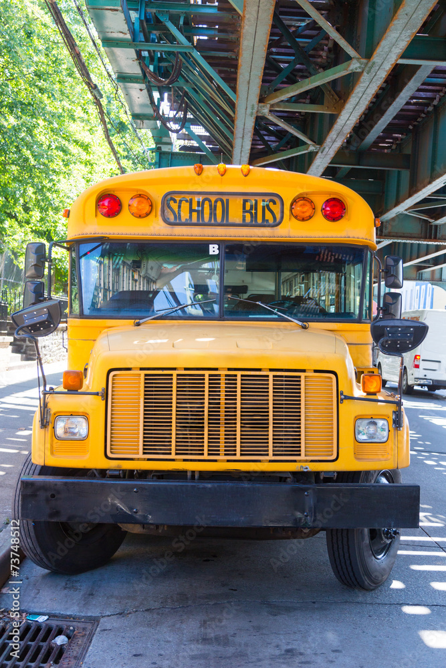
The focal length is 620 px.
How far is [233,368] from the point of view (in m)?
3.58

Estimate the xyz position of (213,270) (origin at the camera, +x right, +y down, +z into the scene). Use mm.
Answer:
(-68, -462, 4551)

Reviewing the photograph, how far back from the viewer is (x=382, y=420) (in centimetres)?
375

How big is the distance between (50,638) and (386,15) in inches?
230

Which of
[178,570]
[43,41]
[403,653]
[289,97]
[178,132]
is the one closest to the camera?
[403,653]

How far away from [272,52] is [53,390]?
20.2 feet

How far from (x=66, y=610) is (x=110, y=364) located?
1.50m

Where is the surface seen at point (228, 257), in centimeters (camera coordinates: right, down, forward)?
(4, -56, 457)

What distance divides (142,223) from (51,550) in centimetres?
235

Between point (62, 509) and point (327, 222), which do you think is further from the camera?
point (327, 222)

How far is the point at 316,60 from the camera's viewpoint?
26.6 ft

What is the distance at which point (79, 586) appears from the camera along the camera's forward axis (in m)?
4.11

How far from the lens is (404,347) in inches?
161

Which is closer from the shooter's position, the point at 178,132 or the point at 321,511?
the point at 321,511

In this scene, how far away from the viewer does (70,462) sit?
3.63 metres

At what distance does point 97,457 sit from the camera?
3.60 meters

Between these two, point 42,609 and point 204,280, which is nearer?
point 42,609

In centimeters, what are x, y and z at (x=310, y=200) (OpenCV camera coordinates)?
(65, -99, 459)

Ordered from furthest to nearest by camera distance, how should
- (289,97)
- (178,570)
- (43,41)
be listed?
1. (43,41)
2. (289,97)
3. (178,570)

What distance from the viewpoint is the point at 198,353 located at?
3.59 m

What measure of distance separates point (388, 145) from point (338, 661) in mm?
9468

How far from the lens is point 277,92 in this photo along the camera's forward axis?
301 inches

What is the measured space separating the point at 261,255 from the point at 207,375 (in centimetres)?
139
